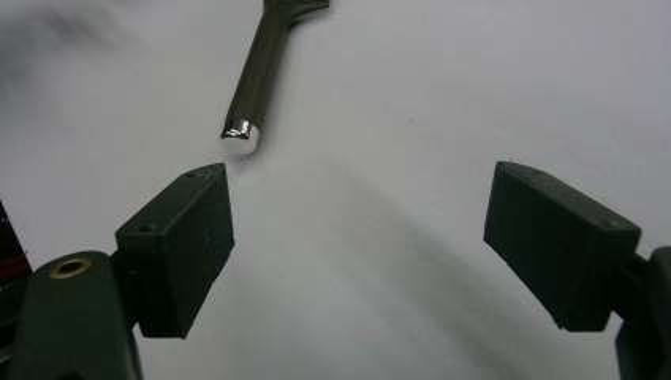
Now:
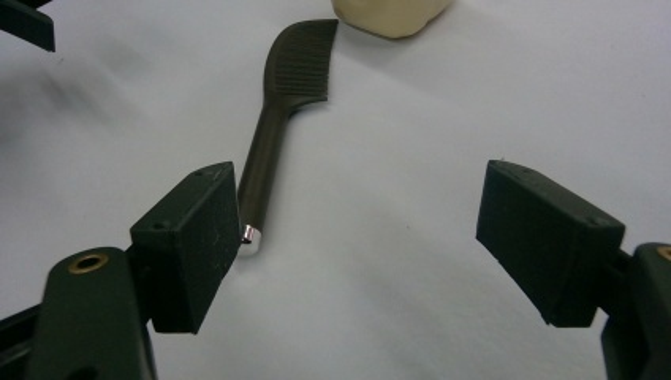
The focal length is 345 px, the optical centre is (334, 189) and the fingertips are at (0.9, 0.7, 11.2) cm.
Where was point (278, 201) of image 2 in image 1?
[278, 106]
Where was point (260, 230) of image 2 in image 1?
[258, 128]
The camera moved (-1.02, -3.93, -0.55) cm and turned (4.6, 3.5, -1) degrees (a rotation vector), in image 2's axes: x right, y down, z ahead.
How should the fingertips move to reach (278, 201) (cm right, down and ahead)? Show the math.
Match in image 1: (278, 106)
Lens distortion: small
Corrected for the turn = (278, 106) rotated by (-4.6, -3.5, 1) degrees = (258, 133)
Parallax in y = 133 − 201 = -68 px
Pixels from centre = 133 − 189 = -56 px
Depth = (focal length × move down − pixels from centre × move ahead) / parallax = (345 × (-3.93) − (-56) × (-0.55)) / (-68) = (-1355.85 − 30.8) / (-68) = -1386.65 / (-68) = 20.4 cm
Right of the camera = (x − centre x) × depth / focal length = (278 − 334) × 20.4 / 345 = -3.3 cm
Down from the camera = (y − centre y) × depth / focal length = (201 − 189) × 20.4 / 345 = 0.7 cm
From the fingertips = (right, down, depth) − fingertips = (-3.3, 0.7, 20.4) − (0.9, 0.7, 11.2) = (-4.2, 0.0, 9.2) cm
Would the fingertips close on that exact spot? no
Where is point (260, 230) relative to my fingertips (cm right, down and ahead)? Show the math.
Match in image 1: (258, 128)
Lens distortion: small
Corrected for the turn = (258, 128) rotated by (-4.6, -3.5, 1) degrees = (237, 154)
Parallax in y = 154 − 230 = -76 px
Pixels from centre = 154 − 189 = -35 px
Depth = (focal length × move down − pixels from centre × move ahead) / parallax = (345 × (-3.93) − (-35) × (-0.55)) / (-76) = (-1355.85 − 19.25) / (-76) = -1375.1 / (-76) = 18.1 cm
Right of the camera = (x − centre x) × depth / focal length = (260 − 334) × 18.1 / 345 = -3.9 cm
Down from the camera = (y − centre y) × depth / focal length = (230 − 189) × 18.1 / 345 = 2.2 cm
From the fingertips = (right, down, depth) − fingertips = (-3.9, 2.2, 18.1) − (0.9, 0.7, 11.2) = (-4.8, 1.5, 6.9) cm
Would the fingertips close on that exact spot? no
